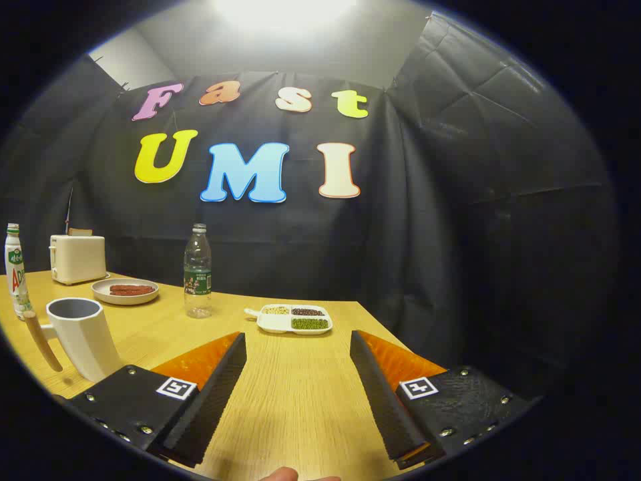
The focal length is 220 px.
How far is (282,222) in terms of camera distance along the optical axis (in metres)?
0.793

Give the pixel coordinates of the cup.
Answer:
[82,337]

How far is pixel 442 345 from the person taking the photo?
2.036 feet

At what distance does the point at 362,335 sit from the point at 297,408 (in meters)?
0.136

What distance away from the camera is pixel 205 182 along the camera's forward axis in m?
0.746

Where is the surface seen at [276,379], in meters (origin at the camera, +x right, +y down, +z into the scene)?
(-0.052, 0.199, 0.217)

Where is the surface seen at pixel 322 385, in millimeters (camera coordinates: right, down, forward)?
(7, 203, 214)

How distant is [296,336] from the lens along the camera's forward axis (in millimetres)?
370

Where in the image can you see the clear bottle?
(197,270)

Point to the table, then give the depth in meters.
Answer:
(297, 400), 0.177 meters

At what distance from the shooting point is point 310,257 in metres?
0.798

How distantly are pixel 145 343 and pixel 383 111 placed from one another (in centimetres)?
128.5

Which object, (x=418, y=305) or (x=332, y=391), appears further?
(x=418, y=305)

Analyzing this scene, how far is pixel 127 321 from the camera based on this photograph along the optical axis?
26.5 cm

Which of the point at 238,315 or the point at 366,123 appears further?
the point at 366,123

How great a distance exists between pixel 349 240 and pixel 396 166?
0.405 metres

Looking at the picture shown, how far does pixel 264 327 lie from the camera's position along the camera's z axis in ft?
1.229

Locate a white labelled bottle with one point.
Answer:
(16, 270)

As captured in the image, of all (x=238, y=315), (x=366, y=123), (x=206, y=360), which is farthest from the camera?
(x=366, y=123)

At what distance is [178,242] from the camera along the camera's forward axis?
696 mm

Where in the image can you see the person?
(287, 474)

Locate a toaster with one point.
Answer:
[77,257]

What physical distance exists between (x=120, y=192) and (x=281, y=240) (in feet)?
2.611
